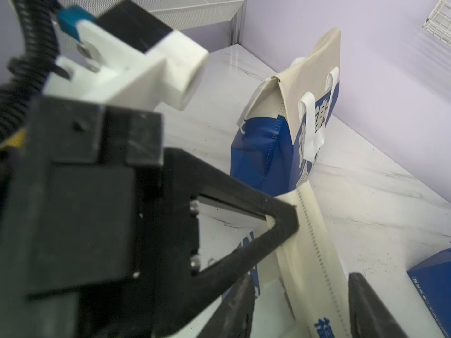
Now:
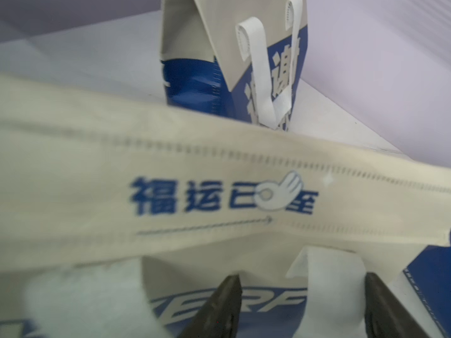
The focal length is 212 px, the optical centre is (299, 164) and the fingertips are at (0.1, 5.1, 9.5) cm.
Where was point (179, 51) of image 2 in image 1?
[257, 113]
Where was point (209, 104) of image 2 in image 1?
[269, 145]
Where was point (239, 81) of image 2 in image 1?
[297, 134]
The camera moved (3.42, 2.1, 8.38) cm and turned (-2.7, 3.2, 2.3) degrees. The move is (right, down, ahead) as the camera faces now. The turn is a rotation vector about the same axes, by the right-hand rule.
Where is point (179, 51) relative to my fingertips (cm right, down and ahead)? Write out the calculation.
Same point in image 1: (257, 113)
Lens distortion: small
Corrected for the turn = (257, 113) rotated by (2.7, -3.2, -2.3) degrees = (242, 104)
Parallax in x = 242 − 179 = 63 px
Pixels from centre = 242 − 299 = -57 px
Depth = (focal length × move right − pixels from centre × move ahead) / parallax = (212 × 3.42 − (-57) × 8.38) / 63 = (725.04 − (-477.66)) / 63 = 1202.7 / 63 = 19.1 cm
Right of the camera ≈ -10.9 cm
Down from the camera ≈ -9.6 cm
From the fingertips = (right, down, depth) − fingertips = (-10.9, -9.6, 19.1) − (0.1, 5.1, 9.5) = (-11.0, -14.7, 9.6) cm
Would closing now pinch that exact spot? no
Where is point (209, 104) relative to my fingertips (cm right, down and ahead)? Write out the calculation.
Same point in image 1: (269, 145)
Lens distortion: small
Corrected for the turn = (269, 145) rotated by (2.7, -3.2, -2.3) degrees = (256, 136)
Parallax in x = 256 − 209 = 47 px
Pixels from centre = 256 − 299 = -43 px
Depth = (focal length × move right − pixels from centre × move ahead) / parallax = (212 × 3.42 − (-43) × 8.38) / 47 = (725.04 − (-360.34)) / 47 = 1085.38 / 47 = 23.1 cm
Right of the camera ≈ -9.7 cm
Down from the camera ≈ -6.1 cm
From the fingertips = (right, down, depth) − fingertips = (-9.7, -6.1, 23.1) − (0.1, 5.1, 9.5) = (-9.8, -11.2, 13.6) cm
Would closing now pinch that exact spot? no
